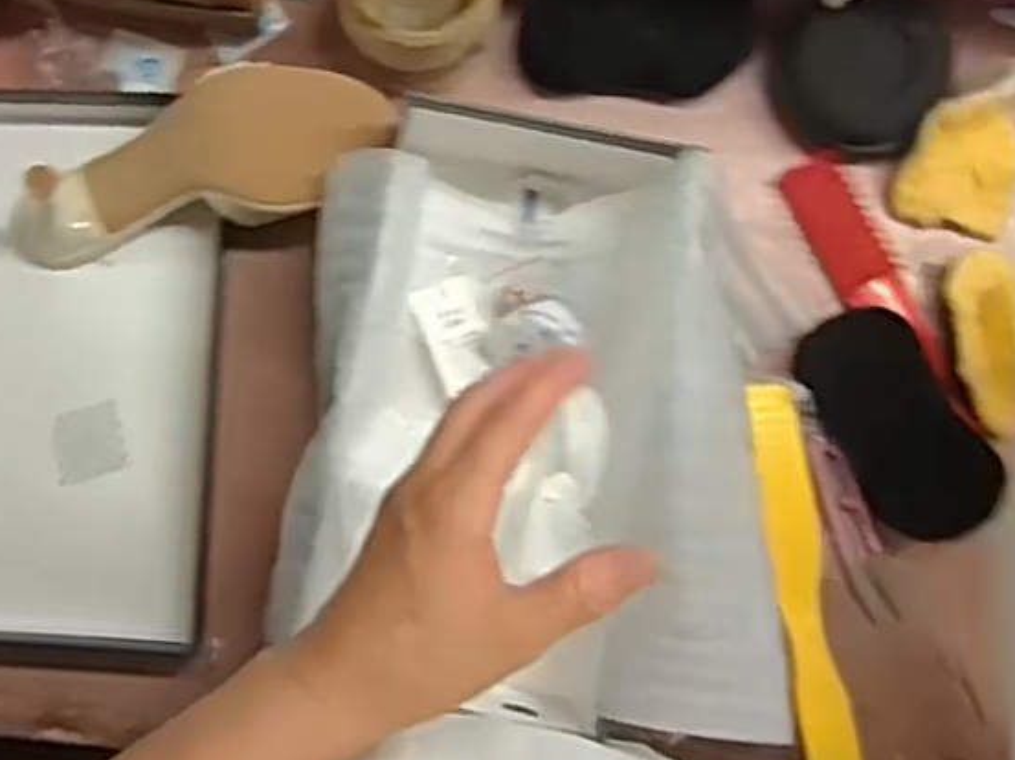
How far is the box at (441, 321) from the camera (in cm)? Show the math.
Endpoints: (539, 121), (539, 720)
True span ≈ 30.5 cm
Span in the image = 720 - 121 = 599 px
Focal length ≈ 1140 px
Distance = focal length · true span / span in the image = 1140 · 30.5 / 599 = 58.0 cm
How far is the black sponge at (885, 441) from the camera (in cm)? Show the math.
Endpoints: (825, 319), (970, 535)
True span ≈ 13.7 cm
Span in the image = √((970 - 825)² + (535 - 319)²) = 260 px
Distance = focal length · true span / span in the image = 1140 · 13.7 / 260 = 60.1 cm
